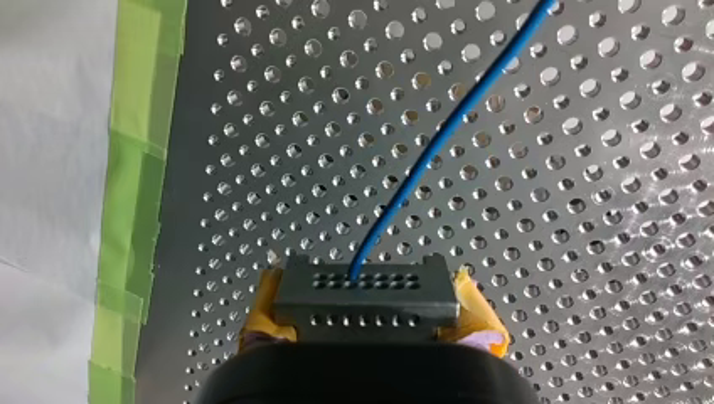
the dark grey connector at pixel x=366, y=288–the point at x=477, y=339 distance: 28 millimeters
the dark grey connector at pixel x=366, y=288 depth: 119 millimeters
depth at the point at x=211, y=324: 379 millimeters
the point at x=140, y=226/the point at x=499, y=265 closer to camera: The point at x=499, y=265
